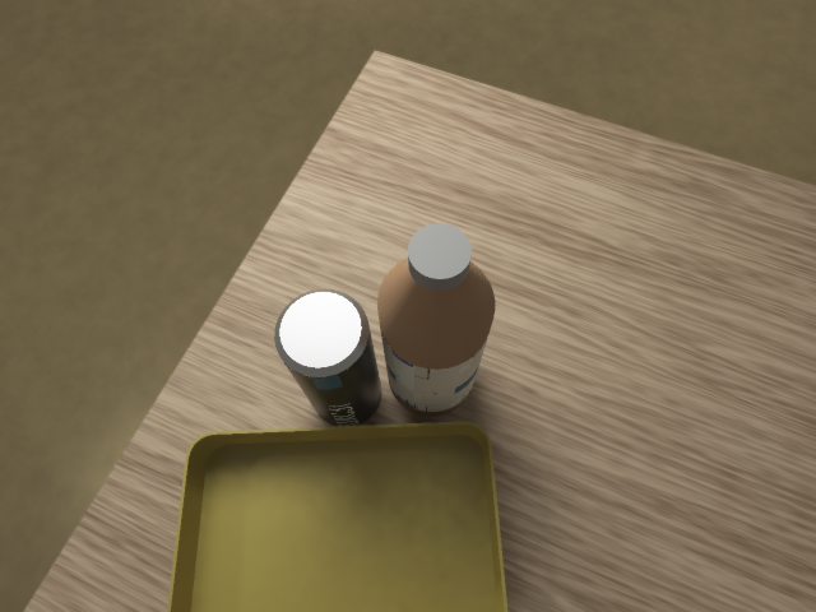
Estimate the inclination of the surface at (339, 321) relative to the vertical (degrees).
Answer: 90
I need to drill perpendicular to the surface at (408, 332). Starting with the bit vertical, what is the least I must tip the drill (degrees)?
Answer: 62
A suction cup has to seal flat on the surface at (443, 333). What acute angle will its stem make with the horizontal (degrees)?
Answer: 28
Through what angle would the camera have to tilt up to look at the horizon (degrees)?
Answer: 66
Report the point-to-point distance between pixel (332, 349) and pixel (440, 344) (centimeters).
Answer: 5.9
